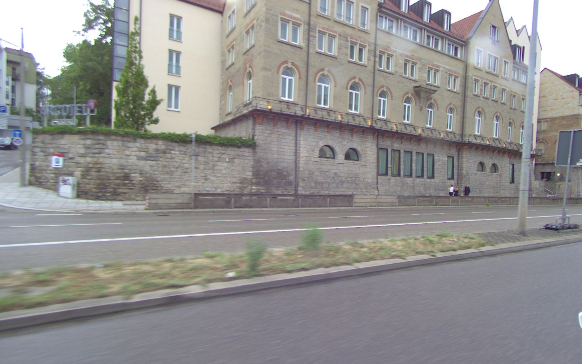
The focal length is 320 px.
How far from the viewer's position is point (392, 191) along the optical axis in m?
28.4

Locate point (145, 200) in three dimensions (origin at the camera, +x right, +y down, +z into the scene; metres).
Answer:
(-6.86, 0.83, 14.79)

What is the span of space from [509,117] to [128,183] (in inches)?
1672

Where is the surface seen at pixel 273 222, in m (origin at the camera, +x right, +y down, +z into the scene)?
(-0.68, 1.47, 11.92)

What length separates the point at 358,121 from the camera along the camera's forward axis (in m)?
26.6

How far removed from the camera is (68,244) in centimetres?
699

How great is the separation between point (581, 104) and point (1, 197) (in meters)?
69.8

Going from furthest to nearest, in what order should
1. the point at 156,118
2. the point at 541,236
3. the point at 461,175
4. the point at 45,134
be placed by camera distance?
the point at 461,175 > the point at 156,118 > the point at 45,134 > the point at 541,236

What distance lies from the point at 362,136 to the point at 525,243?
61.6 feet

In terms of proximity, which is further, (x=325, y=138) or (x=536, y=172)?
(x=536, y=172)

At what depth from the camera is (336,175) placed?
25.1 m

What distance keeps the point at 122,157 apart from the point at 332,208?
493 inches

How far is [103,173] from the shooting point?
1732 centimetres

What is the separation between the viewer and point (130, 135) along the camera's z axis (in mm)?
18006

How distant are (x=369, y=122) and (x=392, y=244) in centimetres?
2165

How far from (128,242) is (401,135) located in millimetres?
26324

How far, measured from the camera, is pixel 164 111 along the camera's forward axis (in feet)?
93.2

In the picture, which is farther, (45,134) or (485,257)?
(45,134)

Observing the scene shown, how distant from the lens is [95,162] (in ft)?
56.2

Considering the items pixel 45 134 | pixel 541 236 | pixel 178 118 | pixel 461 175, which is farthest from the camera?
pixel 461 175

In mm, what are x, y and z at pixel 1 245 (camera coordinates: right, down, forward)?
(-6126, 1283, 6605)

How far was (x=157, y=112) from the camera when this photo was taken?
28124 millimetres

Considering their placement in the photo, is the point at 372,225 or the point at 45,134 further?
the point at 45,134
